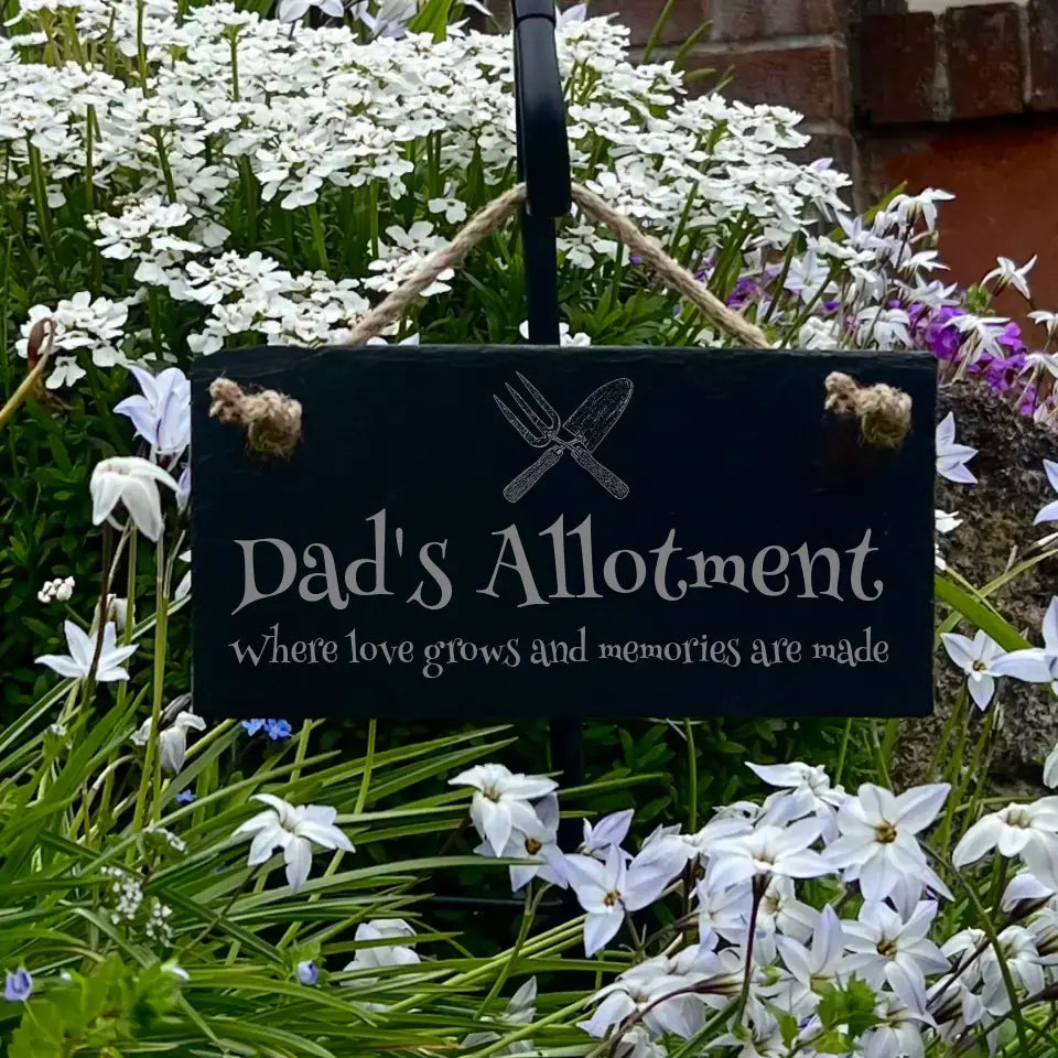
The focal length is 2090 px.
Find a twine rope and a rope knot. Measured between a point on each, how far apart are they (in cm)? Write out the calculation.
Twine rope: pixel (287, 410), depth ≈ 61.4 cm
Rope knot: pixel (258, 416), depth ≈ 61.1 cm
Offset in the image plane ≈ 0.8 cm
Depth offset = 61.4 − 61.1 = 0.3 cm
Distance = √(offset in the image plane² + depth offset²) = √(0.8² + 0.3²) = 0.9 cm
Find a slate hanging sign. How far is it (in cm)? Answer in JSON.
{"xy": [562, 539], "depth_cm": 62.1}
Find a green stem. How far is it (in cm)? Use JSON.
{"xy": [157, 701], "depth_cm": 63.3}
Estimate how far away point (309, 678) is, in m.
0.620
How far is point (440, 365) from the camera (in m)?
0.621
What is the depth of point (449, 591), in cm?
62.1
